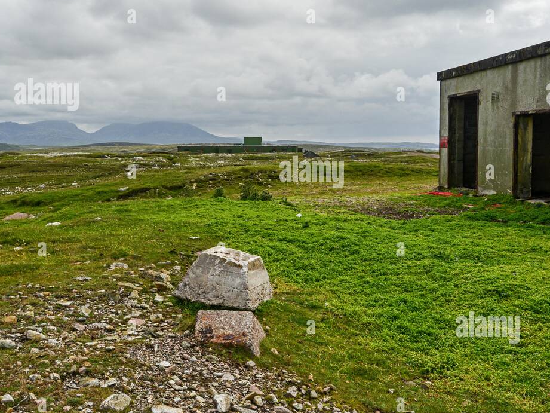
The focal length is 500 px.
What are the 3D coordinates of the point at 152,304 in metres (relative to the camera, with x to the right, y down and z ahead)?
(-2.39, 1.93, 10.01)

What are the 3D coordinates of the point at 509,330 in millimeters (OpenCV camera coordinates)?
(4437, 2351, 9117)

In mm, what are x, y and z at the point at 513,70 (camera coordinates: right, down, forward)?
(11129, -6346, 22305)

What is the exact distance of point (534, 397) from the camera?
283 inches

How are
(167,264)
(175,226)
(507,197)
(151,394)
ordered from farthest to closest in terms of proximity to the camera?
(507,197)
(175,226)
(167,264)
(151,394)

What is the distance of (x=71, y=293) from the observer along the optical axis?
10.0 meters

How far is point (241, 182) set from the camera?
38.3 meters

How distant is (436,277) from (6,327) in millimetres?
8906

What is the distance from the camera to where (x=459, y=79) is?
27237 mm

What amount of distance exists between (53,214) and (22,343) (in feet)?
46.5

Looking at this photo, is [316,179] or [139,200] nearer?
[139,200]

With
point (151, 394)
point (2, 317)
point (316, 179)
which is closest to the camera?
point (151, 394)

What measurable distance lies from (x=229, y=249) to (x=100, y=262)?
12.0ft

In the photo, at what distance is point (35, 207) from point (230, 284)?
72.6 feet

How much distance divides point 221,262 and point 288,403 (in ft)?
12.1

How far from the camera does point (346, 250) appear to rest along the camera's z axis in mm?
14231

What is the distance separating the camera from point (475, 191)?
84.9 feet

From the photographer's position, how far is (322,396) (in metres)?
7.29

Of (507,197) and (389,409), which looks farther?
(507,197)

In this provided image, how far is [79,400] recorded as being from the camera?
616 cm

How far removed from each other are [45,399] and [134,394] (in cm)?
100

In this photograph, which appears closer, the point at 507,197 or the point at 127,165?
the point at 507,197

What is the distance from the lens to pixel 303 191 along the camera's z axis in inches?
1293
